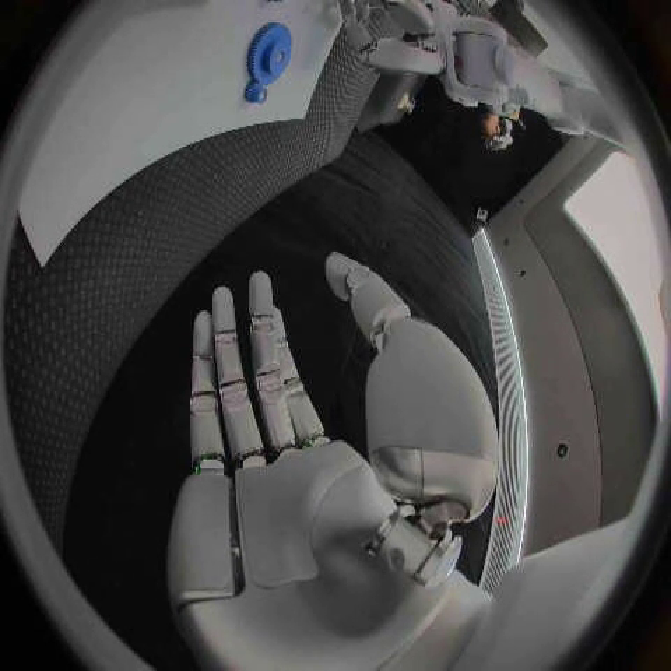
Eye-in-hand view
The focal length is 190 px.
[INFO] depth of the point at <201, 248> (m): 0.24
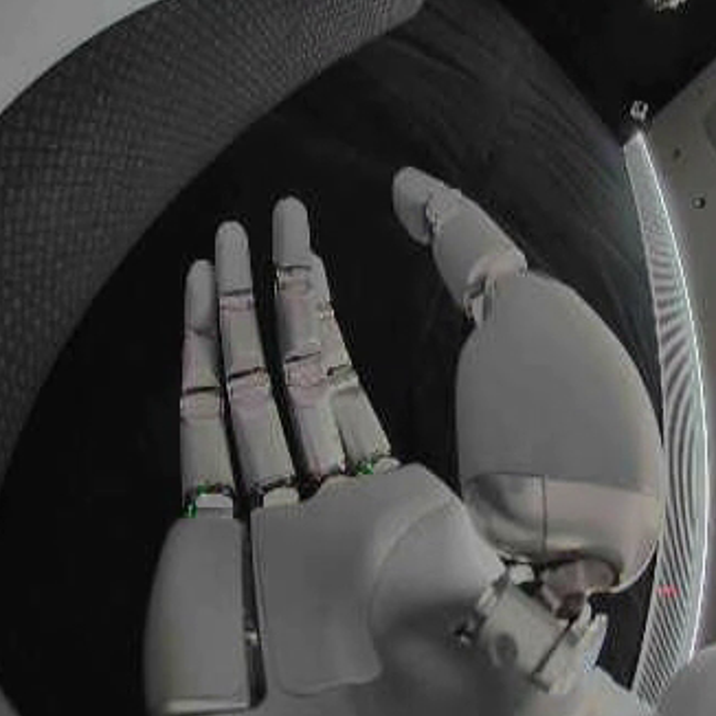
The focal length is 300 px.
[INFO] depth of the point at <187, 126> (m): 0.20
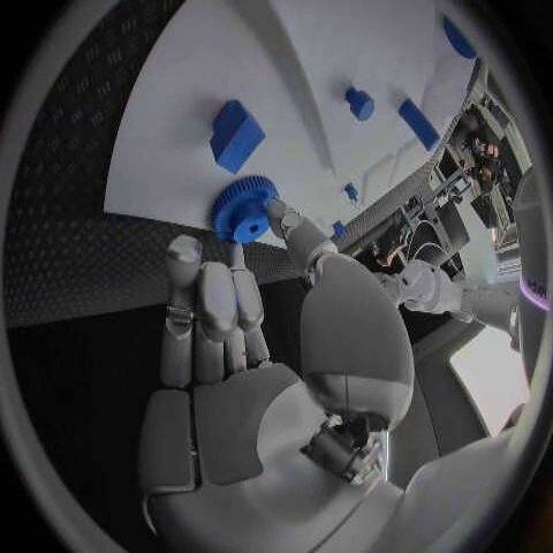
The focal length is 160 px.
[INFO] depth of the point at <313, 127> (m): 0.09
